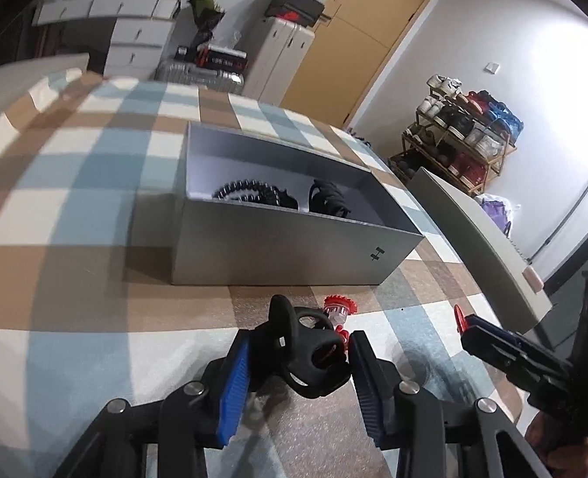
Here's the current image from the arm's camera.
Input: Quick one: depth of the grey open box at (x=283, y=252)? In centimeters, please.
Output: 16.1 cm.
Input: Which is closer: the surface at (x=334, y=121), the black hollow hair clip at (x=305, y=357)?
Output: The black hollow hair clip at (x=305, y=357).
Input: camera to the surface at (x=408, y=161) distance pls
In centimeters, please.
Output: 166.3 cm.
Input: Work out how far the surface at (x=309, y=366) is from the camera's viewpoint. In centimeters, please.
Output: 10.7 cm.
Input: What's the spatial distance between the black hollow hair clip at (x=305, y=357) and the grey open box at (x=283, y=252)? In centimeters, please.
Output: 6.9 cm.
Input: Depth comparison between the surface at (x=434, y=125) and the surface at (x=517, y=360): which is farther?
Output: The surface at (x=434, y=125).
